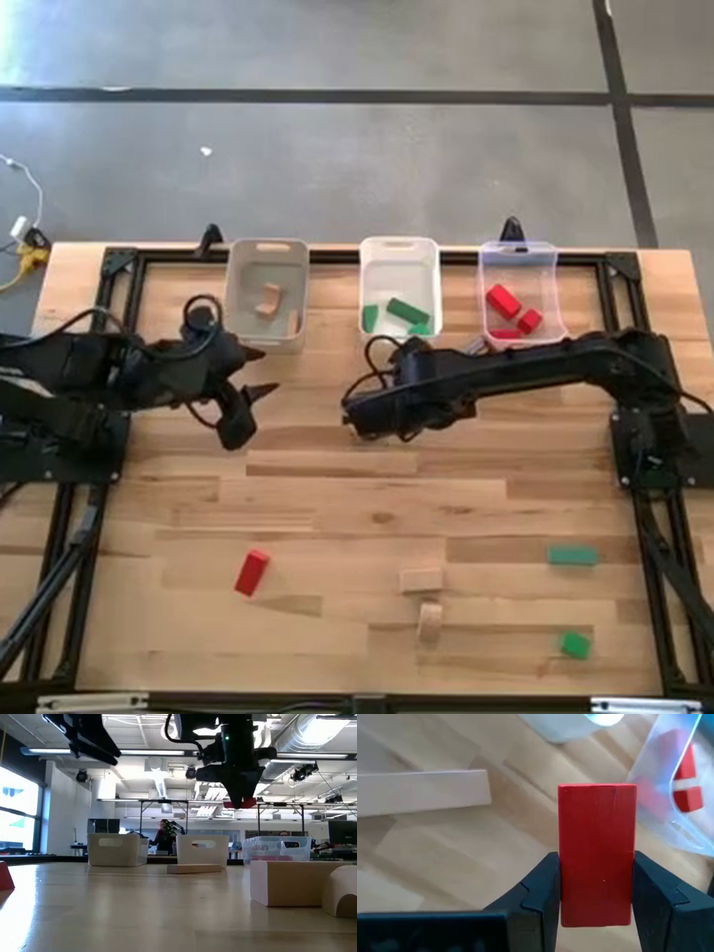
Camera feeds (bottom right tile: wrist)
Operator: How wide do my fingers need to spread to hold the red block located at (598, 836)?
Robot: roughly 3.0 centimetres
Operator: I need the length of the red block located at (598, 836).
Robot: roughly 5.8 centimetres
